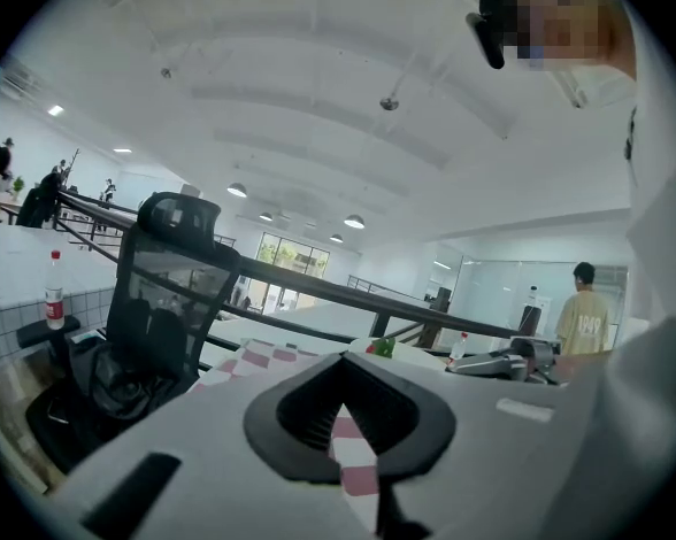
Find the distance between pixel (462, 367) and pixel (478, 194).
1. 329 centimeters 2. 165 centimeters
1
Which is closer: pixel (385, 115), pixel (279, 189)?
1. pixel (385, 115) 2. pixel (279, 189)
1
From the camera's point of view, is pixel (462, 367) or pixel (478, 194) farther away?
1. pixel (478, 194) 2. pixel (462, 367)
1
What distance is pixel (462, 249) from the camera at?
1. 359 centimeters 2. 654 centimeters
1
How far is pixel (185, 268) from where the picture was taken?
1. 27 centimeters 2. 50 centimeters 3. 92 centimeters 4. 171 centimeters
2
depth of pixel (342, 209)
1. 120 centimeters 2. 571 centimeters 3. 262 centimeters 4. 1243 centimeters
2
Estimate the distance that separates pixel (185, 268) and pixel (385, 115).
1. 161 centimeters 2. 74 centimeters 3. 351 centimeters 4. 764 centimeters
3
